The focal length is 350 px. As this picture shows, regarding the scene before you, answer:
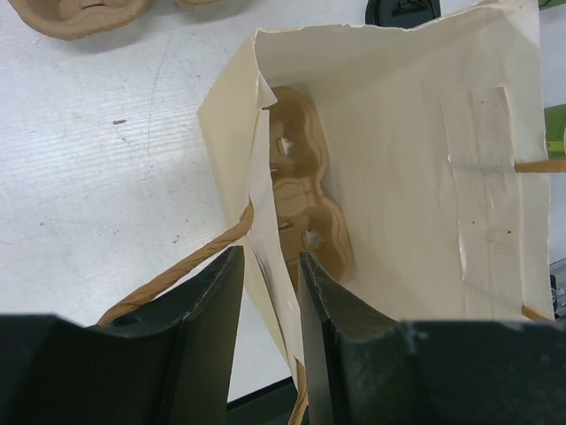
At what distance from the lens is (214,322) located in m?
0.09

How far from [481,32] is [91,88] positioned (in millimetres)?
323

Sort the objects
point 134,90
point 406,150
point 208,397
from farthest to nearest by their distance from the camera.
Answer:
point 134,90 → point 406,150 → point 208,397

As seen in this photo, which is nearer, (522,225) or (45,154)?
(522,225)

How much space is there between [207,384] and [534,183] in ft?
0.53

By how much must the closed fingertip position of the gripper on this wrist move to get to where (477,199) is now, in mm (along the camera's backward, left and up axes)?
(-36, -110, 26)

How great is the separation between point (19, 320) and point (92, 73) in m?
0.36

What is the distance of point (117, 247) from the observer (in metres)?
0.36

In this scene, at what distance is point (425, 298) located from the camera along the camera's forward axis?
26.1 cm

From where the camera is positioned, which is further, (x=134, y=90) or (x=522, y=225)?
(x=134, y=90)

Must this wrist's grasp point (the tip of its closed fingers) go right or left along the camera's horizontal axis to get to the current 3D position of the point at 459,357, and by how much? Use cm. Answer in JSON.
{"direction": "right", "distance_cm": 2.1}

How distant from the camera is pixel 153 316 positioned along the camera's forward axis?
0.251ft

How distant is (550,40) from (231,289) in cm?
59.3

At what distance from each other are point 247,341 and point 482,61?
367 mm

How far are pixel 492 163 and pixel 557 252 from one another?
51.4 centimetres

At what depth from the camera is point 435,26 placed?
0.545 ft

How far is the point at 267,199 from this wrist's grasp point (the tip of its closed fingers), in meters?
0.03

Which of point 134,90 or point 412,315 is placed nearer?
point 412,315

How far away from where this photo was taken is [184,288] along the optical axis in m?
0.10

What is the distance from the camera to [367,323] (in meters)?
0.07

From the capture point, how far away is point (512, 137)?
159 mm

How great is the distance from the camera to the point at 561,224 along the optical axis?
54.0cm

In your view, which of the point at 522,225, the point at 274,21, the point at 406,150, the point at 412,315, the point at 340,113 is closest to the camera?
the point at 522,225

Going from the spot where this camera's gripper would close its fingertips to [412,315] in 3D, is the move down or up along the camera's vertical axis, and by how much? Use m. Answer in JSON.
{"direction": "down", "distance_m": 0.063}

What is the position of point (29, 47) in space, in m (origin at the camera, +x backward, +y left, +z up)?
(-0.308, 0.226, 0.151)

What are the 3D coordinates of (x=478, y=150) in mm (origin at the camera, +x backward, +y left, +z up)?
(-179, -102, 34)

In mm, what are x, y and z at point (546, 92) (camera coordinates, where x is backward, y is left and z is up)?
(-487, -376, 176)
